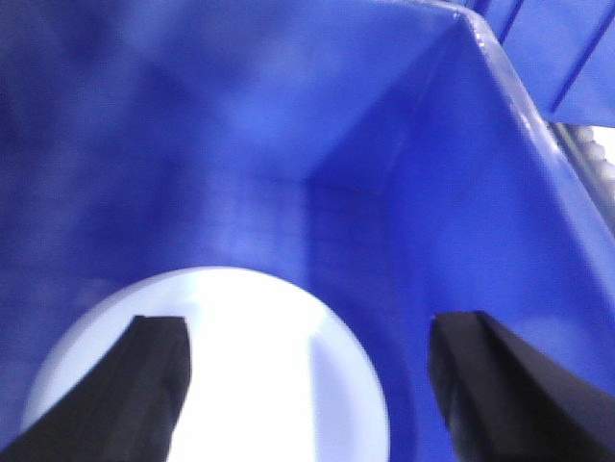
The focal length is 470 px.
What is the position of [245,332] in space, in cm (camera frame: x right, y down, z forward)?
(-4.2, 7.9, 32.2)

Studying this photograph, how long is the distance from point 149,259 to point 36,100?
15.7cm

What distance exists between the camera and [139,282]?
31.9cm

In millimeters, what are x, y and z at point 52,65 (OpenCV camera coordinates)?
(-187, -110, 353)

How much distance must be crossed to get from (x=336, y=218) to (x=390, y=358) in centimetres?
12.8

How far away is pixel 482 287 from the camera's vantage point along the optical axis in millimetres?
264

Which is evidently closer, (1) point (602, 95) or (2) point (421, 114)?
(2) point (421, 114)

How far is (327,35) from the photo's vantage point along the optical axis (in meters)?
0.336

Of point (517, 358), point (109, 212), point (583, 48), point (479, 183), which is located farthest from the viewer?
point (583, 48)

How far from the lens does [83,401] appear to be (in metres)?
0.081

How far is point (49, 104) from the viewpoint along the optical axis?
0.377 metres

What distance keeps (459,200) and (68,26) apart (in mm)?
290

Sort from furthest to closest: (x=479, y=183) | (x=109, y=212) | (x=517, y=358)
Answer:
(x=109, y=212), (x=479, y=183), (x=517, y=358)

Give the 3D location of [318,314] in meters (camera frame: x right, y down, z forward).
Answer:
(0.008, 0.067, 0.324)

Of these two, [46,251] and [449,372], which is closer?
[449,372]

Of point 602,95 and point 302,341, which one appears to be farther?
point 602,95

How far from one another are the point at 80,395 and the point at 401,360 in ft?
0.932

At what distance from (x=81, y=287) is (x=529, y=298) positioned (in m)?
0.278

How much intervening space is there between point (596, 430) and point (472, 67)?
0.283 metres

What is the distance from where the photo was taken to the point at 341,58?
13.73 inches

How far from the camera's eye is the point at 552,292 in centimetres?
20.9

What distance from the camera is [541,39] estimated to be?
512mm

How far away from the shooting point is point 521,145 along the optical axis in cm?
24.9
